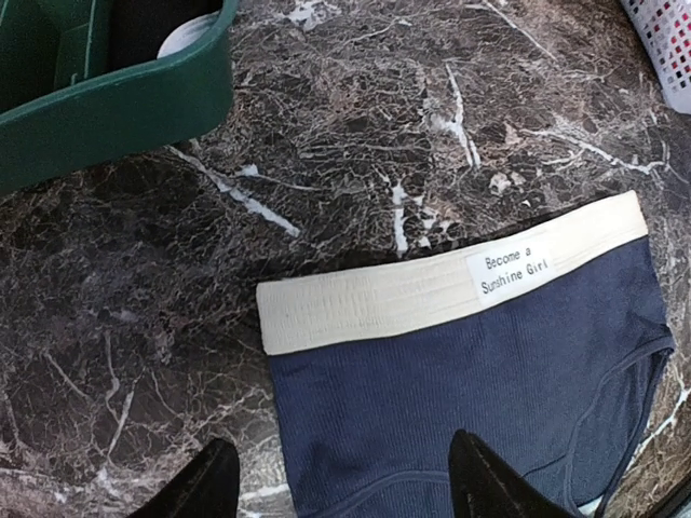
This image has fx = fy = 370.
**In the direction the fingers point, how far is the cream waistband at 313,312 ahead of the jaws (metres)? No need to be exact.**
0.09 metres

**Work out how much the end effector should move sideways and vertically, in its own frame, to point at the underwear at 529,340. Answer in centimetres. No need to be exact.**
right by 11 centimetres, down by 4 centimetres

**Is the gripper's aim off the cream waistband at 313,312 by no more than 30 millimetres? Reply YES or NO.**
YES

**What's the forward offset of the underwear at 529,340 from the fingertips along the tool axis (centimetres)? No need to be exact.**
10 centimetres

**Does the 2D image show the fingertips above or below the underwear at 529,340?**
below

